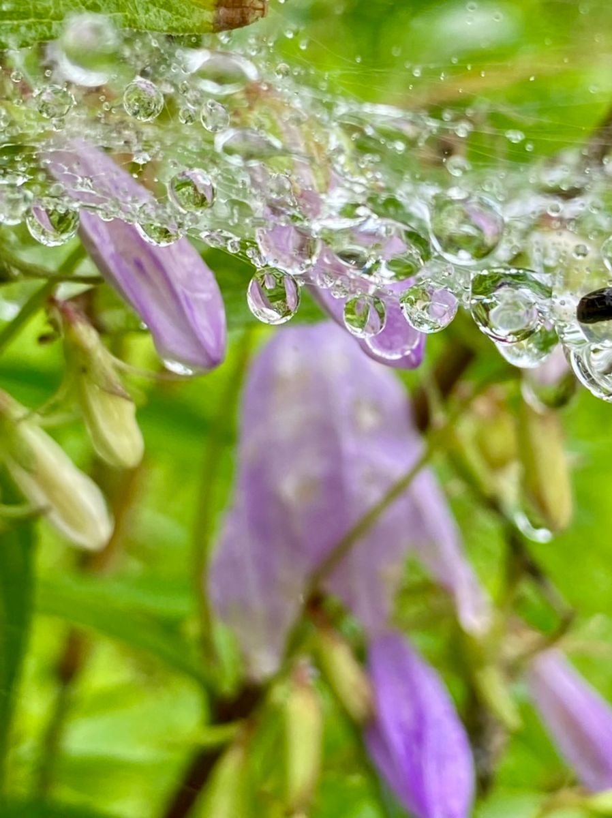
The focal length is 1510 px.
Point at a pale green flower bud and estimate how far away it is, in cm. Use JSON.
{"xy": [101, 392], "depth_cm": 7.8}
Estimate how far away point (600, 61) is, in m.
0.074
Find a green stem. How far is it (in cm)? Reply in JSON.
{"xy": [210, 491], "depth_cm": 11.0}
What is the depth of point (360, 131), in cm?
7.2
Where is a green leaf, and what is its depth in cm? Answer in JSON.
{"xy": [115, 621], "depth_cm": 10.7}
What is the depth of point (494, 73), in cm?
7.4
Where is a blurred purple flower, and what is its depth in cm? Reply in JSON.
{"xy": [325, 493], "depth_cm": 10.7}
